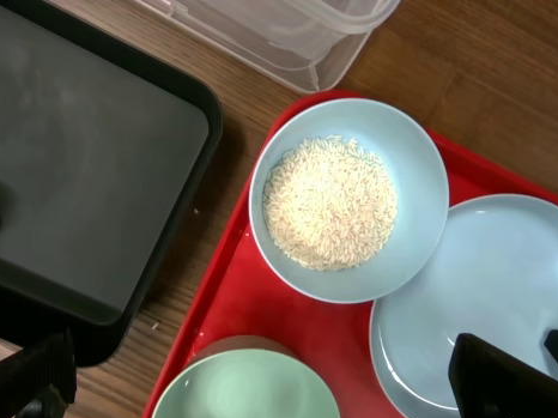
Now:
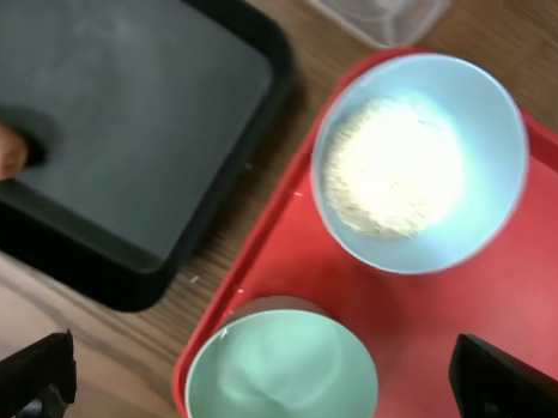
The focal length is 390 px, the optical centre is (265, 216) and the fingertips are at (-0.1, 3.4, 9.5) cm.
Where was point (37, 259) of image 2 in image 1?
out of view
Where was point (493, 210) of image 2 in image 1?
[428, 234]
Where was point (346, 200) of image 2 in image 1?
[291, 238]
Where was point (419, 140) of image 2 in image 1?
[354, 175]
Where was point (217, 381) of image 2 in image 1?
out of view
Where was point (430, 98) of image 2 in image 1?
[359, 136]
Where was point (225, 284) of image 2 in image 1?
[184, 328]
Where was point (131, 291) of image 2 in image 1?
[91, 345]
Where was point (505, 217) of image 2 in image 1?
[439, 239]
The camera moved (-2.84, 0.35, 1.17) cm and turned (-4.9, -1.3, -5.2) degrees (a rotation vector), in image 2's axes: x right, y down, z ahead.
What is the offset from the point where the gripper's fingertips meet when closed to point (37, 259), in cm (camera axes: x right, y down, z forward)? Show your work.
In image 1: out of view, so can't triangulate
Depth by eye ≈ 23.0 cm
Right of the camera ≈ -13.6 cm
Down from the camera ≈ 2.5 cm
From the fingertips = (right, down, depth) - fingertips = (-13.6, 2.5, 23.0) - (-0.1, 3.4, 9.5) = (-13.5, -0.9, 13.5) cm
Would the fingertips close on that exact spot? no
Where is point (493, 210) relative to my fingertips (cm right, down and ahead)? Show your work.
In image 1: (428, 234)
Lens distortion: small
Corrected for the turn = (428, 234) rotated by (4.9, 1.3, 5.2) degrees = (437, 216)
Shift in x = 437 - 493 = -56 px
Pixels from centre = 437 - 265 = 172 px
Depth = (focal length × move right - pixels from centre × move ahead) / shift = (390 × (-2.84) - 172 × 1.17) / (-56) = (-1107.6 - 201.24) / (-56) = -1308.84 / (-56) = 23.4 cm
Right of the camera = (x - centre x) × depth / focal length = (493 - 265) × 23.4 / 390 = 13.7 cm
Down from the camera = (y - centre y) × depth / focal length = (210 - 216) × 23.4 / 390 = -0.4 cm
From the fingertips = (right, down, depth) - fingertips = (13.7, -0.4, 23.4) - (-0.1, 3.4, 9.5) = (13.8, -3.8, 13.9) cm
Would the fingertips close on that exact spot? no
